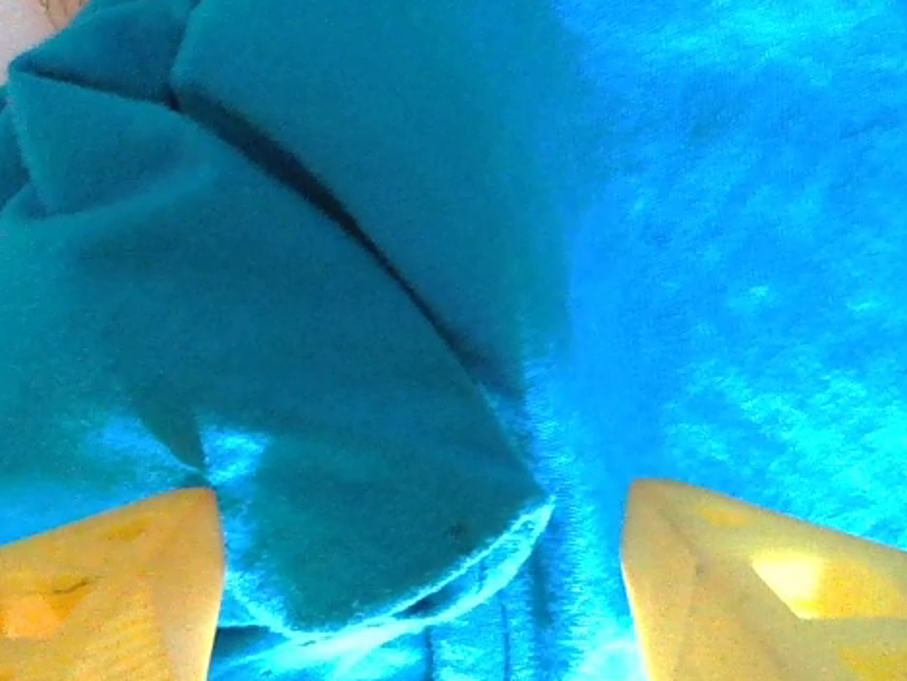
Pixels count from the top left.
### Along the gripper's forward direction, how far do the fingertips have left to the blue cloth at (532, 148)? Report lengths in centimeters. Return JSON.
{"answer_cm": 4.1}

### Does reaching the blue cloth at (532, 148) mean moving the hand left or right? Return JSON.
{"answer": "right"}

